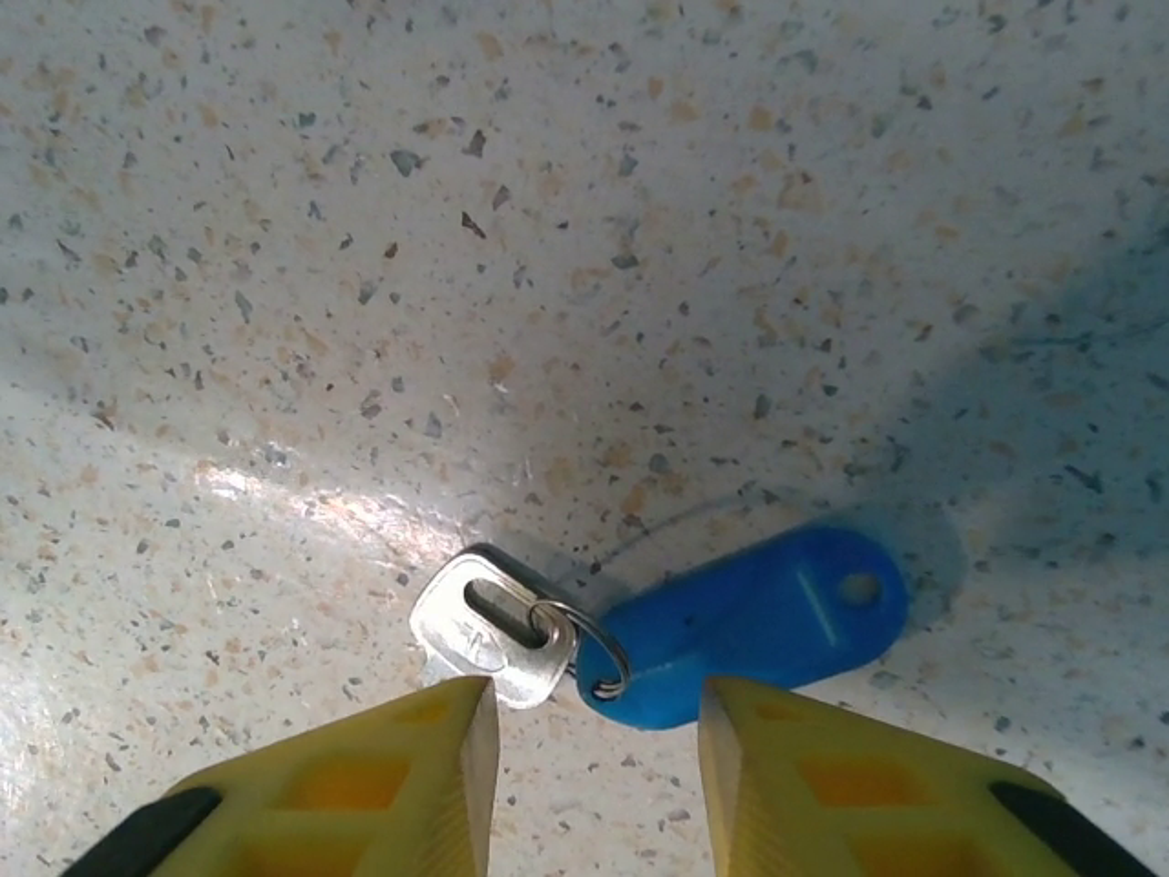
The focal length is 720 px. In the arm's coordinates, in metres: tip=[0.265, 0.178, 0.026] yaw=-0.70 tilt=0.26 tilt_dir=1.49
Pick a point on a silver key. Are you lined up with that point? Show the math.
Silver key: at (484, 631)
Where the gripper would land: (610, 660)
Error right in the image ≈ -0.020 m
Error up in the image ≈ 0.002 m
Image right, in the arm's axes = (cos(yaw), sin(yaw)) = (cos(-0.70), sin(-0.70)) = (0.765, -0.644)
Image up, in the arm's axes = (-sin(yaw), cos(yaw)) = (0.644, 0.765)
Move = error right * image right + error up * image up = -0.020 * (0.765, -0.644) + 0.002 * (0.644, 0.765) = (-0.014, 0.014) m
Goal = tip + move = (0.265, 0.178) + (-0.014, 0.014) = (0.251, 0.192) m
Length of the move = sqrt((-0.014)^2 + 0.014^2) = 0.01980 m
Lined up (within 0.02 m)? 0.01980 < 0.02, so yes
